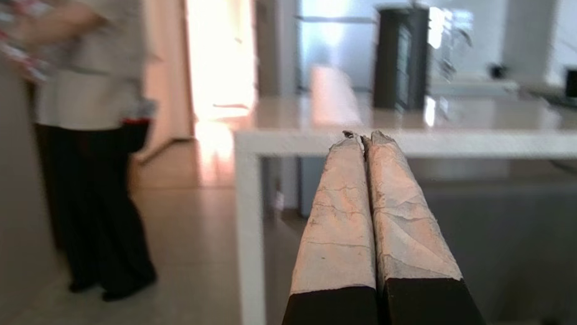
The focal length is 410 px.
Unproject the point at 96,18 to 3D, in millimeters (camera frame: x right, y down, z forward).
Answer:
(-611, -462, 1367)

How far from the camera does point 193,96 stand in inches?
192.00

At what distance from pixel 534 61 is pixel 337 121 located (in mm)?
2375

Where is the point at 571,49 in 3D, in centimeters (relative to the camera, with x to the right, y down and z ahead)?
(170.7, -68.7, 230.0)

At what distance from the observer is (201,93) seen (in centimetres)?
486.9

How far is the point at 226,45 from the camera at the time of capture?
4697 millimetres

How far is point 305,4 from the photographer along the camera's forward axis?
7.222ft

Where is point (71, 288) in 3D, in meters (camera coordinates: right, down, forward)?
(-0.919, 0.538, 1.801)

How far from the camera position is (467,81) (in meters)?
2.745

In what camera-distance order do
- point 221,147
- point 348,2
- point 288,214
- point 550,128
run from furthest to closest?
point 221,147, point 288,214, point 348,2, point 550,128

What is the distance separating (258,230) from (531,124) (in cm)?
54.5

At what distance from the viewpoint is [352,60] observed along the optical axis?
2278 millimetres

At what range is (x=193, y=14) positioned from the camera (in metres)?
4.593

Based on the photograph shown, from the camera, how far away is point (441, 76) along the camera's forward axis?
2947mm

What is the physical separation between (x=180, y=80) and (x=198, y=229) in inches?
104.46

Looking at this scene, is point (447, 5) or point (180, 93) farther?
point (180, 93)

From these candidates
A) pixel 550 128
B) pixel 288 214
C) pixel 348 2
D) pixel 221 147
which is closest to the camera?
pixel 550 128

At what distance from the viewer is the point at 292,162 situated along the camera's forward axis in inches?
97.68

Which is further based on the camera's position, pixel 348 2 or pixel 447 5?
pixel 447 5

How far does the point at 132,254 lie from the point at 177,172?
1.897 meters

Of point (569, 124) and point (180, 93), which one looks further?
point (180, 93)

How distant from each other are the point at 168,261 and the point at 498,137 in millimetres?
1775

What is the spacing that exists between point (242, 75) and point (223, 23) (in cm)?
59.8
